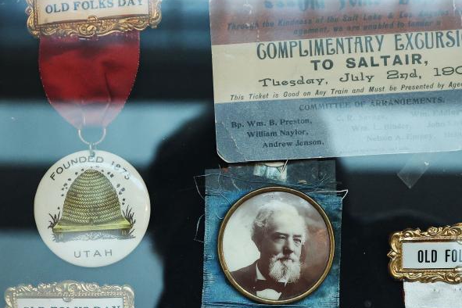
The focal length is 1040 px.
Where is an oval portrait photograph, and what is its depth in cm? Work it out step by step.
Position in the image: (275, 245)
Opposite edges: (266, 302), (286, 188)
Span in pixels = sqrt((286 - 266)^2 + (302 - 188)^2) = 116 px
Physical span ≈ 4.3 cm
Distance = focal length * physical span / span in pixels = 1040 * 4.3 / 116 = 38.6 cm
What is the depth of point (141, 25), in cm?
39.2
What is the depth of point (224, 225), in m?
0.389
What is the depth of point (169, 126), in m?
0.392
